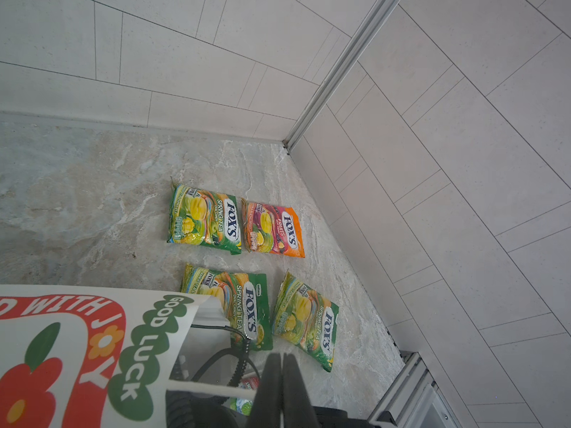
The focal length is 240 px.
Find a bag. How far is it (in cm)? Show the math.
Position in the image: (203, 214)
Opposite edges: (170, 212), (238, 225)
Size in pixels = sqrt((238 - 170)**2 + (225 - 212)**2) = 69 px
Physical size ~ 13.8 cm
Distance = focal length * physical size / size in pixels = 240 * 13.8 / 69 = 48.0 cm
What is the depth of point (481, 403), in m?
0.57
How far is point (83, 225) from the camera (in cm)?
38.1
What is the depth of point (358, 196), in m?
0.72
